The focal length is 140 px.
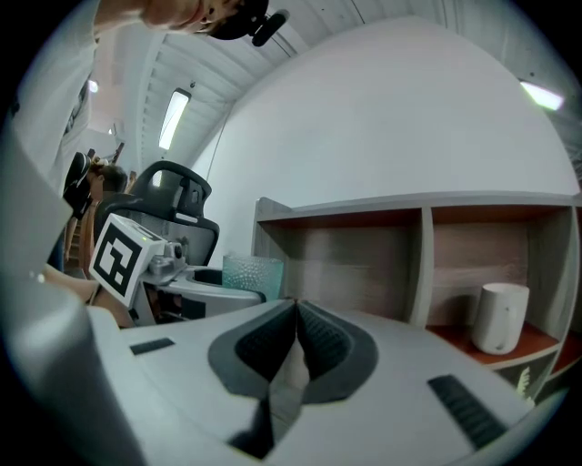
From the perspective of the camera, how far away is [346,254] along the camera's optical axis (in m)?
0.305

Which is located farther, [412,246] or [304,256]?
[304,256]

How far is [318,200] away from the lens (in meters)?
0.374

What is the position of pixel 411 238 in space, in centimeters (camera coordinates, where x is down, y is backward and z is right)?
(1.4, -20.8, 21.9)

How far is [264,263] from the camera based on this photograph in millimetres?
148

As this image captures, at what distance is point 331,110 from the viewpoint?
388 millimetres

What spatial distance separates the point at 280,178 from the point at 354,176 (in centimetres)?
26.3

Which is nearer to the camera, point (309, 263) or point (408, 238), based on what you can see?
point (408, 238)

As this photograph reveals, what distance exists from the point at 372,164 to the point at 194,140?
2.861m

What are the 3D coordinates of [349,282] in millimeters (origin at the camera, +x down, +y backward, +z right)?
(117, -289, 128)

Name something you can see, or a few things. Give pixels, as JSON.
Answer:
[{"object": "white cup", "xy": [501, 317]}]

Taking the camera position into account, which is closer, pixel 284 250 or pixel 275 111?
pixel 284 250

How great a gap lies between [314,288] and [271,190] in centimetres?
36.7

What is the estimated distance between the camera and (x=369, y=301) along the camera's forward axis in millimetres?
255

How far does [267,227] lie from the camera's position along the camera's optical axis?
12.91 inches

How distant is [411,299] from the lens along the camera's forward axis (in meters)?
0.163

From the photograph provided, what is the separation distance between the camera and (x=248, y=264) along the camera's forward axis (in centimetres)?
14.0

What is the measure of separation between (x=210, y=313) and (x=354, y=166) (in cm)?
40.5
